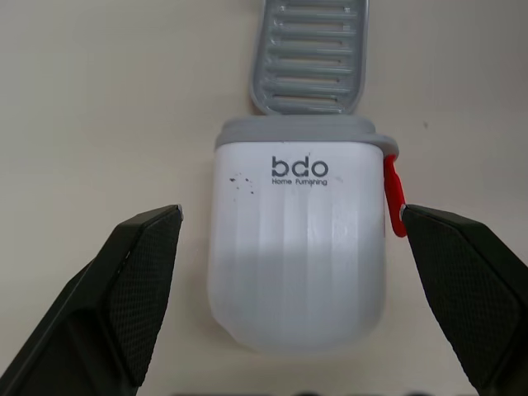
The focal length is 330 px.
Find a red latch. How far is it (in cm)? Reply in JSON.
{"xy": [393, 183], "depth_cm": 11.7}
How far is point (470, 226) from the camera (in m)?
0.074
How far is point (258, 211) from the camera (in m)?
0.103
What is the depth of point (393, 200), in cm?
11.7
